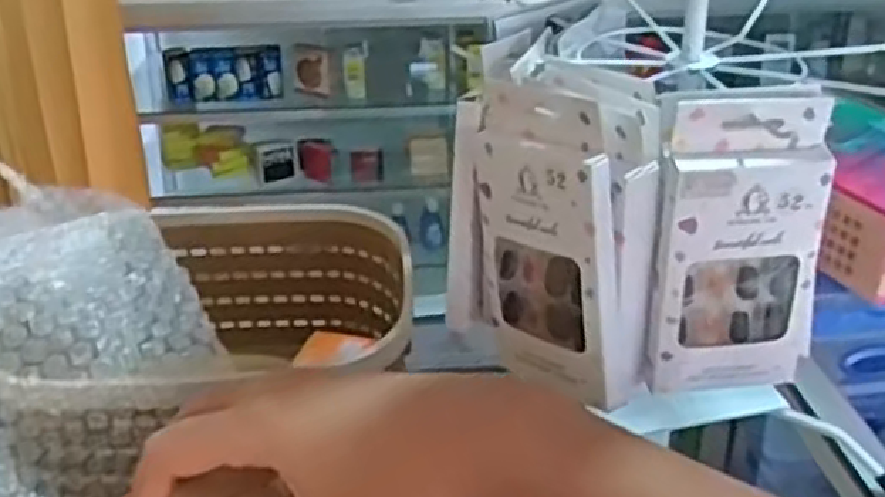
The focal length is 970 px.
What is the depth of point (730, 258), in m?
0.420
